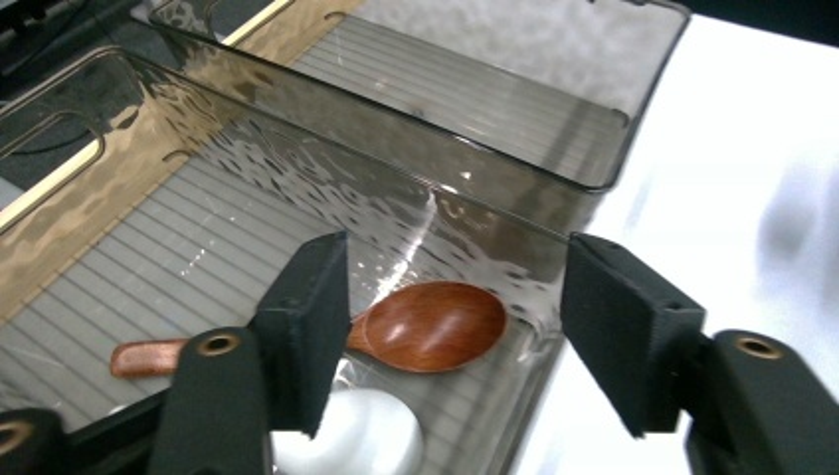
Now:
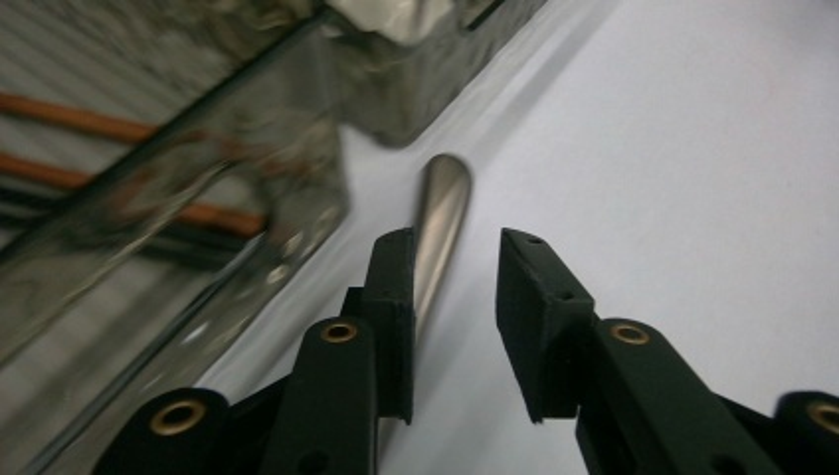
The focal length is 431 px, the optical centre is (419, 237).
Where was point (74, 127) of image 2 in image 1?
out of view
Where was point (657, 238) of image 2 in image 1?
out of view
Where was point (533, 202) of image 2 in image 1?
out of view
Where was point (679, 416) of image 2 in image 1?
on the gripper
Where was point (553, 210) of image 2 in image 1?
out of view
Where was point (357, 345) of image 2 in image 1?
on the gripper
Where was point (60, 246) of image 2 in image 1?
on the gripper
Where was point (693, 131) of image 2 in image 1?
out of view
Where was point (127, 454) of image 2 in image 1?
on the gripper
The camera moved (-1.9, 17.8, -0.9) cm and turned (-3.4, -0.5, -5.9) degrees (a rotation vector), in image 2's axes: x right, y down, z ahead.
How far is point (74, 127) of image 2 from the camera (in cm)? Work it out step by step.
Same point in image 1: out of view, so can't triangulate
Depth by eye ≈ 16.5 cm
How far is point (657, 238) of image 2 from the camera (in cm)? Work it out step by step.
Same point in image 1: out of view, so can't triangulate
Depth by eye ≈ 15.5 cm
